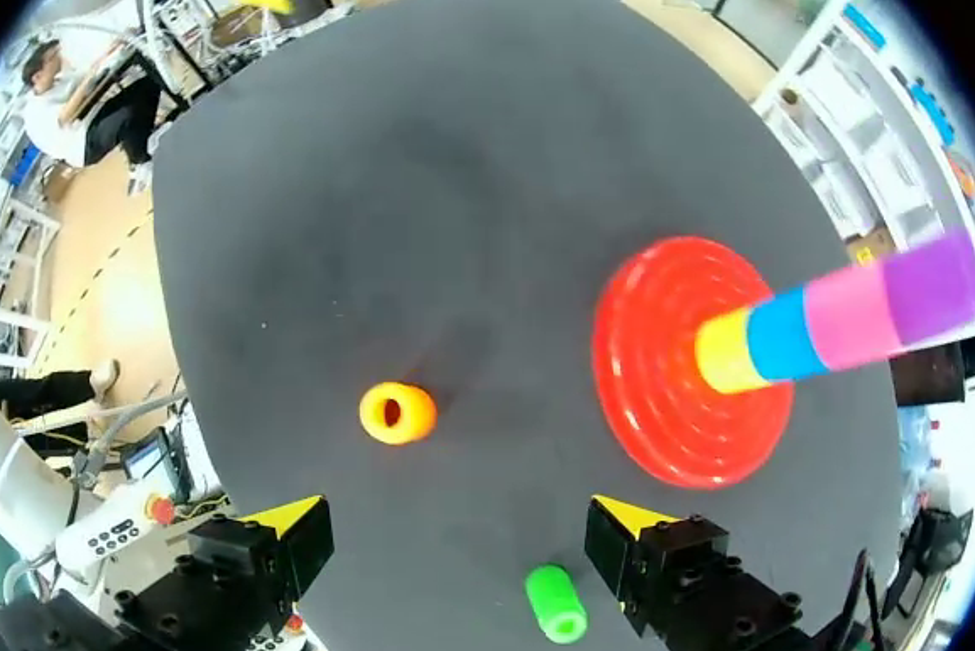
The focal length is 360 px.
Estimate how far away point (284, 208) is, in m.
0.225
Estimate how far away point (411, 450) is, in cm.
20.7
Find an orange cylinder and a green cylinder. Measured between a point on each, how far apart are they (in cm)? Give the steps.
Orange cylinder: at (396, 410), depth ≈ 16.4 cm
Green cylinder: at (561, 616), depth ≈ 14.8 cm
Gap across the image ≈ 13.3 cm
Depth gap = 16.4 - 14.8 = 1.6 cm
Straight-line distance = √(gap across the image² + depth gap²) = √(13.3² + 1.6²) = 13.4 cm
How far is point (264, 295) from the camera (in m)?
0.219
